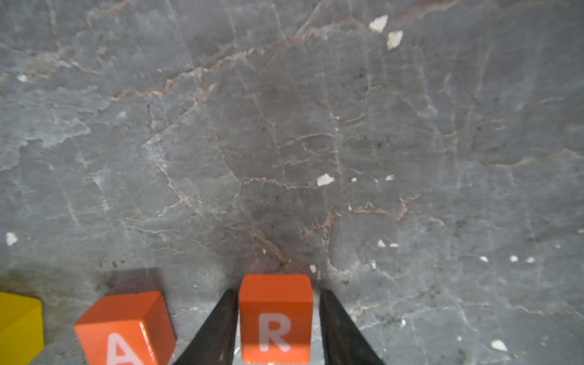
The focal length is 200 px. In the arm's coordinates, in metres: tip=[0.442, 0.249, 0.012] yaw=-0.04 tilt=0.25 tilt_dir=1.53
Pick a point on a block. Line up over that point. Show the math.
Block: pixel (276, 298)
Where the gripper would land: (282, 299)
Offset right in the image ≈ -0.002 m
Offset up in the image ≈ 0.011 m
Image right, in the arm's axes = (cos(yaw), sin(yaw)) = (cos(-0.04), sin(-0.04)) = (0.999, -0.040)
Image up, in the arm's axes = (-sin(yaw), cos(yaw)) = (0.040, 0.999)
Move = offset right * image right + offset up * image up = -0.002 * (0.999, -0.040) + 0.011 * (0.040, 0.999) = (-0.002, 0.011) m
Target = tip + move = (0.442, 0.249) + (-0.002, 0.011) = (0.440, 0.260) m
Distance to move = sqrt((-0.002)^2 + 0.011^2) = 0.011 m
Lined up before moving (within 0.02 m)? 0.011 < 0.02, so yes
